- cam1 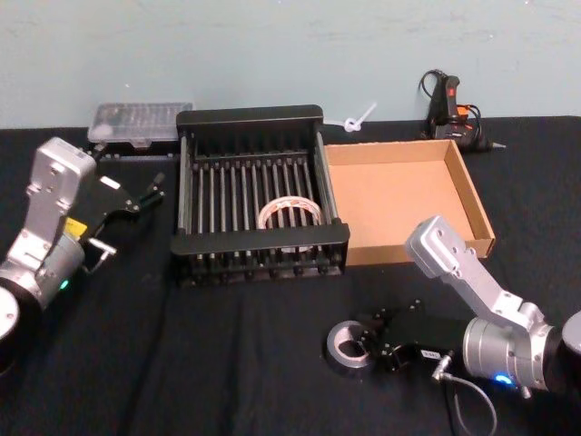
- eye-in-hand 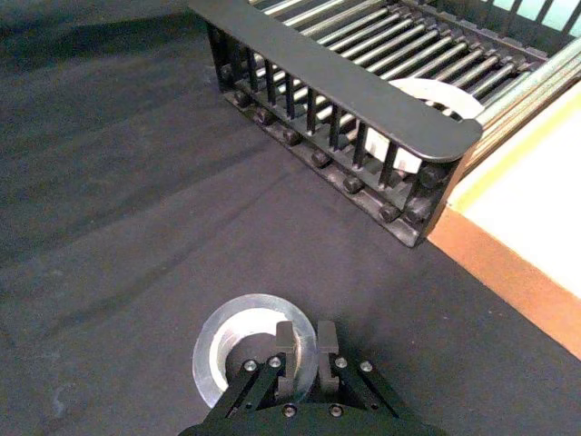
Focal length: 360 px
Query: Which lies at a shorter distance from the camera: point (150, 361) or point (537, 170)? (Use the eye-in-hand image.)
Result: That's point (150, 361).
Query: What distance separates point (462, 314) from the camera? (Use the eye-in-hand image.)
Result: 7.8 in or so.
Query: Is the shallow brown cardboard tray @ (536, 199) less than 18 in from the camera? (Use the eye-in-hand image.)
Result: yes
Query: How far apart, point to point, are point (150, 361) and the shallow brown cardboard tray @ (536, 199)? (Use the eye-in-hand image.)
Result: Close to 10.3 in.
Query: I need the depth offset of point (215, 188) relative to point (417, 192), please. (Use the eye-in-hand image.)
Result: It's 2.6 in deeper.
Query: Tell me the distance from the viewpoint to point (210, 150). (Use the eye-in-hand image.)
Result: Close to 11.2 in.
